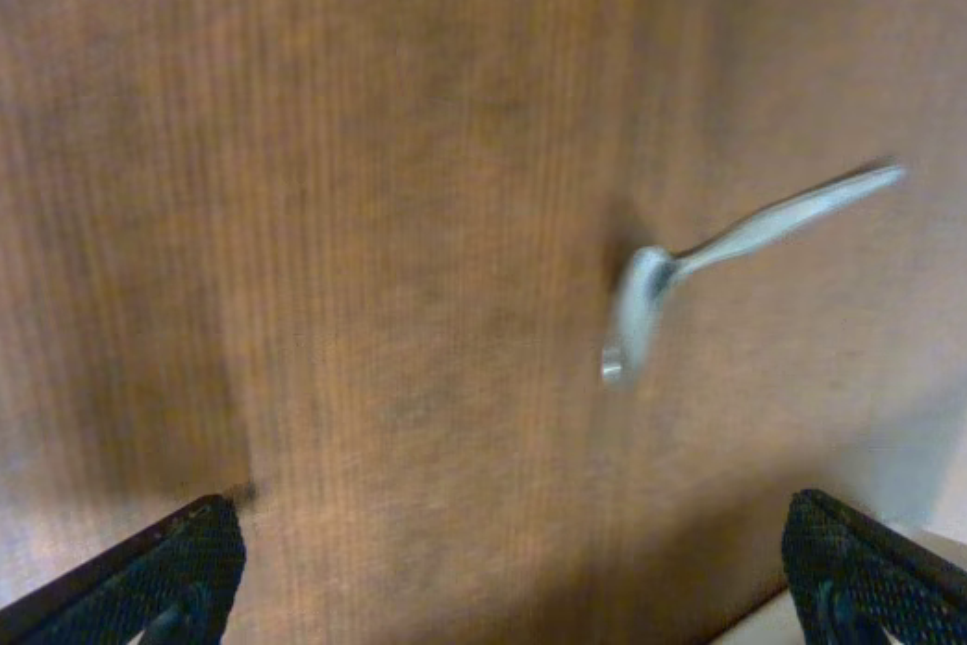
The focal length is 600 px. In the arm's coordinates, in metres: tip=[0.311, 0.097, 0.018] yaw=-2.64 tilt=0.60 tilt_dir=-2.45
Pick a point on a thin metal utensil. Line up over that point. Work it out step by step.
Thin metal utensil: pixel (656, 271)
Going straight down, the gripper lands at: (421, 435)
Offset right in the picture: about 0.063 m
Offset up in the picture: about 0.025 m
Picture right, in the arm's axes = (cos(yaw), sin(yaw)) = (cos(-2.64), sin(-2.64)) = (-0.877, -0.481)
Picture up, in the arm's axes = (-sin(yaw), cos(yaw)) = (0.481, -0.877)
Move = offset right * picture right + offset up * picture up = 0.063 * (-0.877, -0.481) + 0.025 * (0.481, -0.877) = (-0.043, -0.052) m
Goal = tip + move = (0.311, 0.097) + (-0.043, -0.052) = (0.268, 0.045) m
Length of the move = sqrt((-0.043)^2 + (-0.052)^2) = 0.067 m
Lined up to begin with (within 0.02 m)? 0.067 >= 0.02, so no
